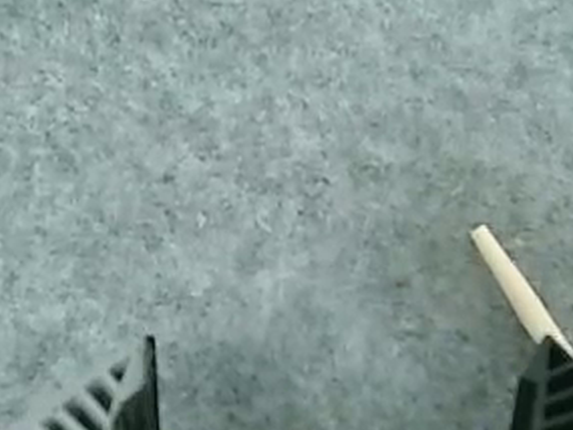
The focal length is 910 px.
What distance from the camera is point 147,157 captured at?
181 millimetres

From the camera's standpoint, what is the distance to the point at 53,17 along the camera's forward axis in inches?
7.26

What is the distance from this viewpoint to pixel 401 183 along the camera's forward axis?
0.194 meters

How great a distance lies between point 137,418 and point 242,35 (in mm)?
102

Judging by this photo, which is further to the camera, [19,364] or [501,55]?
[501,55]

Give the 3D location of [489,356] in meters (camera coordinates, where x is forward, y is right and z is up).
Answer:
(0.188, 0.042, -0.029)

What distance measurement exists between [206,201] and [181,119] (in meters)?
0.018

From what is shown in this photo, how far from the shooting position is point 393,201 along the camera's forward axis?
0.193m

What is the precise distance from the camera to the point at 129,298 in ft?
0.566

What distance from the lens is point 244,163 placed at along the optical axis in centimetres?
18.6

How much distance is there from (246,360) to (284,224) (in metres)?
0.029

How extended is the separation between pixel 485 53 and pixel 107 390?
5.10 inches

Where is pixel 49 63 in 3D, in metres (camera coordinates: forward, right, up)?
(0.181, -0.047, 0.030)

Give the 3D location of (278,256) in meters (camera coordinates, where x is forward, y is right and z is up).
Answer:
(0.183, -0.002, -0.008)

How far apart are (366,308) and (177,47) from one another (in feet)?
0.218

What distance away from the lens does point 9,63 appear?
0.179 m

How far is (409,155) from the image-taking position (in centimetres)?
19.7

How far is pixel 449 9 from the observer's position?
0.210 m

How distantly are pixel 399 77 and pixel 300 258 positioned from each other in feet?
0.157
